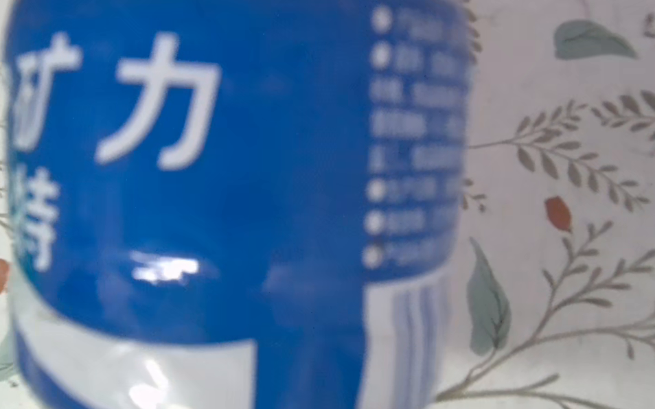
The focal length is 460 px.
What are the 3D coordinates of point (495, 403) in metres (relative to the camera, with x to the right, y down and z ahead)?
(0.049, 0.057, 0.155)

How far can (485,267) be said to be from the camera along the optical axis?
15.7cm

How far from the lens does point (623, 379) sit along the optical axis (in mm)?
160

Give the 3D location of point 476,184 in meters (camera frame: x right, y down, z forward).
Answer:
(0.043, -0.005, 0.157)

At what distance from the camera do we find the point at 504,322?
6.16 inches

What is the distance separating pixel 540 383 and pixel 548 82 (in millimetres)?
85

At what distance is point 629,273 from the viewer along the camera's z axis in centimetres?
16.1

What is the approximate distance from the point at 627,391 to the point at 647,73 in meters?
0.088

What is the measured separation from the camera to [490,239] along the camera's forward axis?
157 mm

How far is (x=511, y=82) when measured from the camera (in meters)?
0.159

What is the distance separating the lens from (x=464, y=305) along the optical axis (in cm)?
15.6

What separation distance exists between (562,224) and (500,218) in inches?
0.70

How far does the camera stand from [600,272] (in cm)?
16.0

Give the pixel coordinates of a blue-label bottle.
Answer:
[224, 219]
